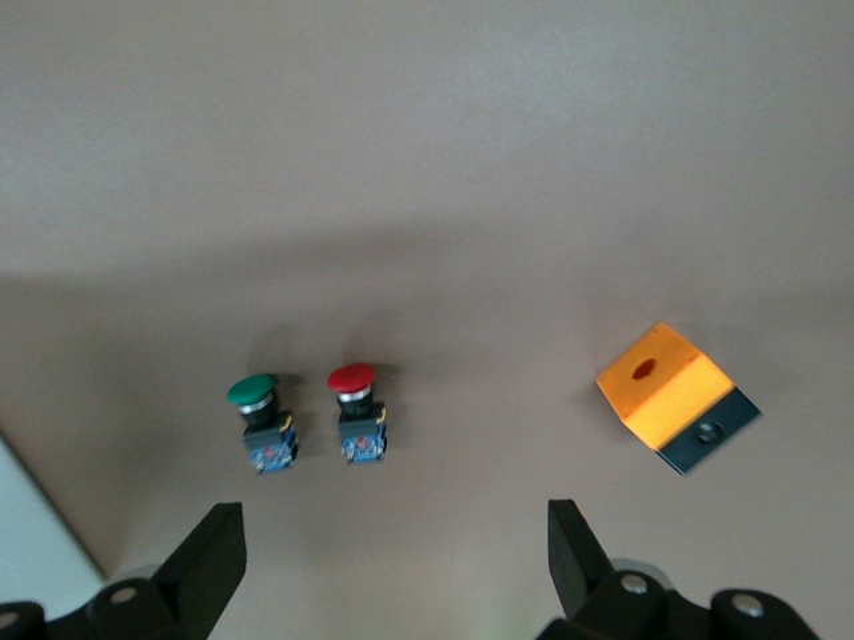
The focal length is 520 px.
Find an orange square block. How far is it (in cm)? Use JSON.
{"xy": [674, 394], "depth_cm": 35.4}
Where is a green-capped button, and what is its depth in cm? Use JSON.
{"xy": [258, 415], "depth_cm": 42.3}
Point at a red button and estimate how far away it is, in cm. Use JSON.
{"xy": [355, 400], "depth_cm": 41.3}
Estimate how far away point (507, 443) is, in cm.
45.4
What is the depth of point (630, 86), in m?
0.36
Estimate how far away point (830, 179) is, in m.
0.38
